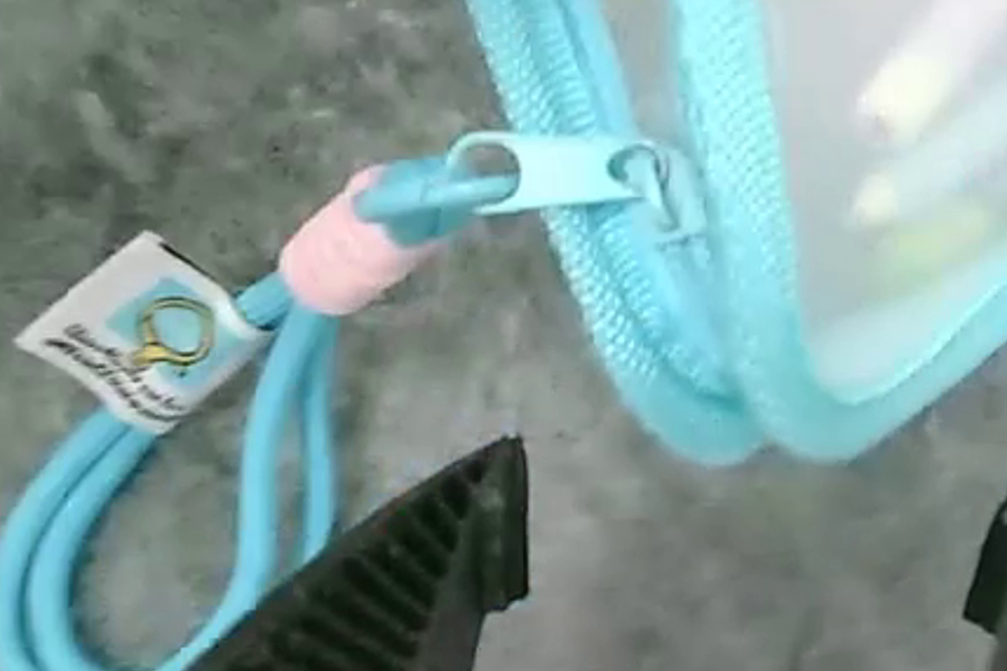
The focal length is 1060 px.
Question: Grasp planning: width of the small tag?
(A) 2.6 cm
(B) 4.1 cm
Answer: A

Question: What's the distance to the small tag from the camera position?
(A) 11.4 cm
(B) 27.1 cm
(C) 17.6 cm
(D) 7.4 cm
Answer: C

